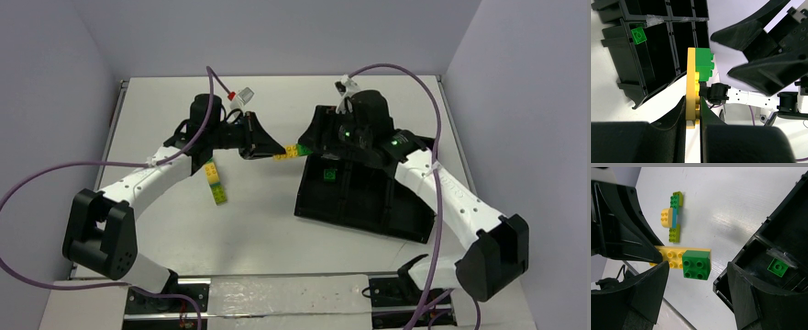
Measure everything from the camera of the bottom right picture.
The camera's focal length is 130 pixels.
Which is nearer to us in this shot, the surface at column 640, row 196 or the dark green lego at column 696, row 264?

I'd say the dark green lego at column 696, row 264.

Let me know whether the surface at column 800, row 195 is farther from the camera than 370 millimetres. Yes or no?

no

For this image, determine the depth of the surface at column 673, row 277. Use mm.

Around 469 millimetres.

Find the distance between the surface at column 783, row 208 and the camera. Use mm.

It's about 238 millimetres away.

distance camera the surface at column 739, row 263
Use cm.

Maybe 29.2 centimetres.

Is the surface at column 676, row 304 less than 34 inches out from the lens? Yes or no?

yes

